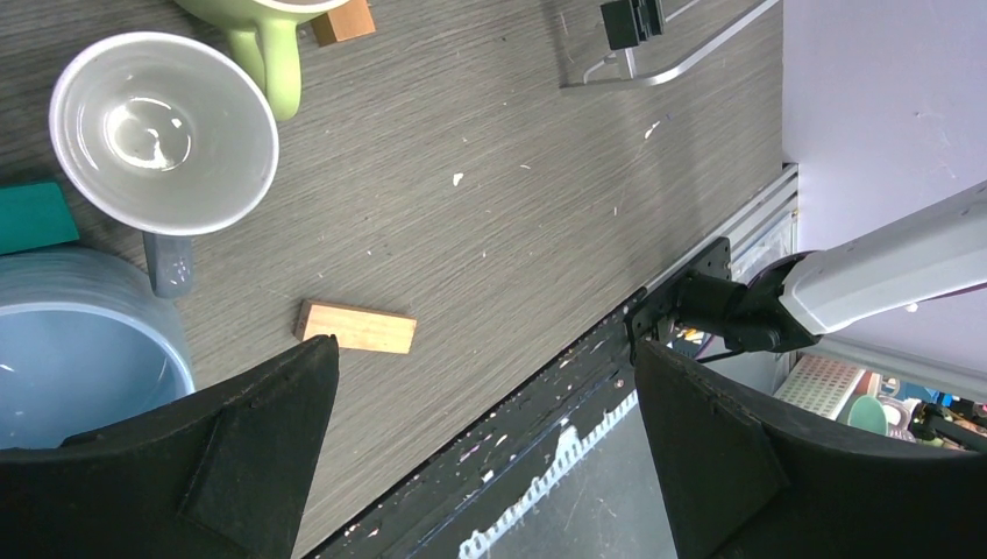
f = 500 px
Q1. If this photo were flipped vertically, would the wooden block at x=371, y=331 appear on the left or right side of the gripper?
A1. Left

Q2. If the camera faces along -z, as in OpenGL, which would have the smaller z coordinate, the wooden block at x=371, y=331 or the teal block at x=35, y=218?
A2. The wooden block

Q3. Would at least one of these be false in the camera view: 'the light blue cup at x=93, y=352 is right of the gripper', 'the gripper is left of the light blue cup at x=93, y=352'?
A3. Yes

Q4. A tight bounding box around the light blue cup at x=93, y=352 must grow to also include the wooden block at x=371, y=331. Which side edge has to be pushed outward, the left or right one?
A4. Right

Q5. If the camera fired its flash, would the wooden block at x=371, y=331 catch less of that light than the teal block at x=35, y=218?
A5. Yes

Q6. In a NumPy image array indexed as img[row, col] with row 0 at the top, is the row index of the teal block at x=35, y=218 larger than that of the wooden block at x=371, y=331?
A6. No

